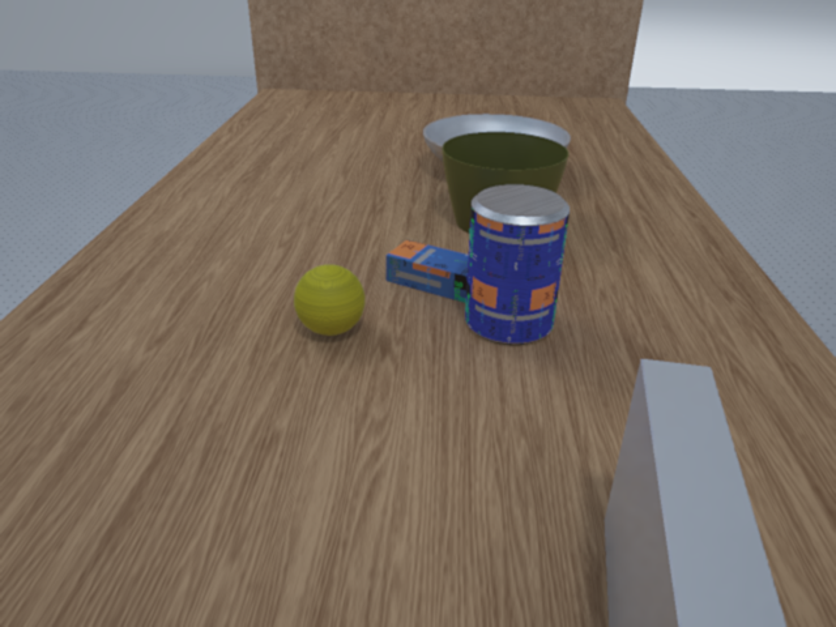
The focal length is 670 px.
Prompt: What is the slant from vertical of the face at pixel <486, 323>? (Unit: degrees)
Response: 0 deg

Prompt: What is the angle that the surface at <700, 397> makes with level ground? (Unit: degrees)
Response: 0 deg

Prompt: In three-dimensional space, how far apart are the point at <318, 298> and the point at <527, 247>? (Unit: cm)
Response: 16.1 centimetres

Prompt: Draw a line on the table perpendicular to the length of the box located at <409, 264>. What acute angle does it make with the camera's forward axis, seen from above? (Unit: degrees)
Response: 29 deg

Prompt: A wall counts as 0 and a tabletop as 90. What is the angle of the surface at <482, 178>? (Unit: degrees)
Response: 9 deg

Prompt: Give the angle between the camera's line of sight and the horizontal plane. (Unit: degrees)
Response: 31 deg

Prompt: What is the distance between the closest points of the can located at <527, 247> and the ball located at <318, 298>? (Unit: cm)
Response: 8.3 centimetres

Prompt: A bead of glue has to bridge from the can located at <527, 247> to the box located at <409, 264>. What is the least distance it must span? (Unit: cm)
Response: 0.4 centimetres

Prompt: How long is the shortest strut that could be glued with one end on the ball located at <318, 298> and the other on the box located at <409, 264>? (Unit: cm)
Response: 6.6 centimetres

